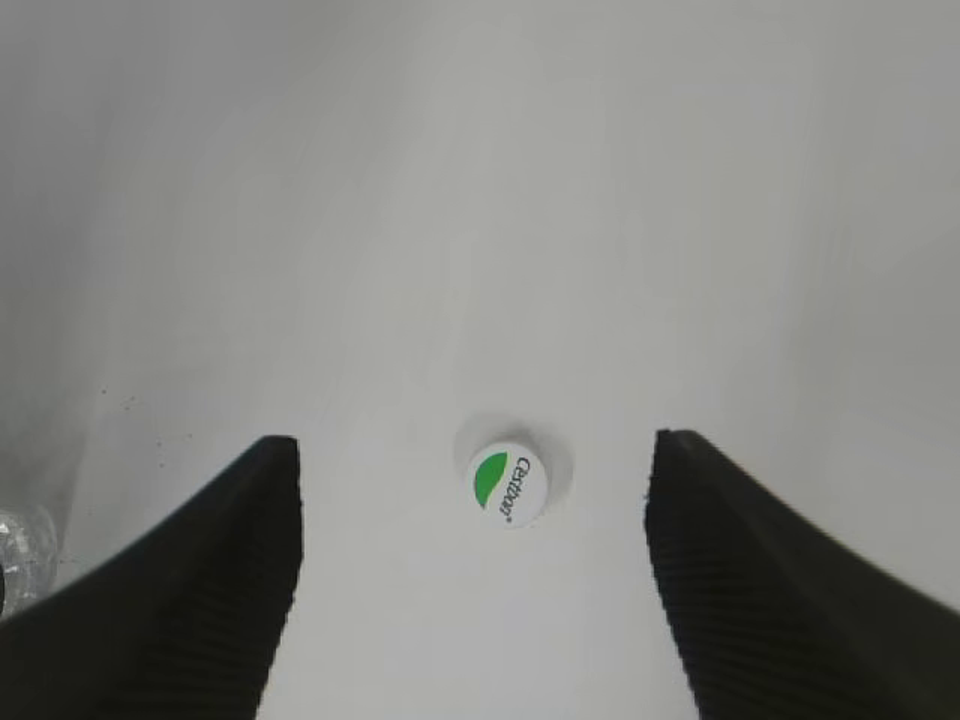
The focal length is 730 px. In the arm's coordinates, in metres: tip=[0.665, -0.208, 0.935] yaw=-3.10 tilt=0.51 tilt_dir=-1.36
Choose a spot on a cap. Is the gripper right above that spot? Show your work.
Cap: at (506, 485)
Going straight down, the gripper lands at: (507, 435)
Offset right in the picture ≈ 0.000 m
Offset up in the picture ≈ -0.017 m
Picture right, in the arm's axes = (cos(yaw), sin(yaw)) = (cos(-3.10), sin(-3.10)) = (-0.999, -0.042)
Picture up, in the arm's axes = (-sin(yaw), cos(yaw)) = (0.042, -0.999)
Move = offset right × picture right + offset up × picture up = 0.000 × (-0.999, -0.042) + (-0.017) × (0.042, -0.999) = (-0.001, 0.017) m
New position = tip + move = (0.665, -0.208) + (-0.001, 0.017) = (0.664, -0.191) m
Distance to move = √((-0.001)² + 0.017²) = 0.017 m
Lined up (within 0.02 m)? 0.017 < 0.02, so yes
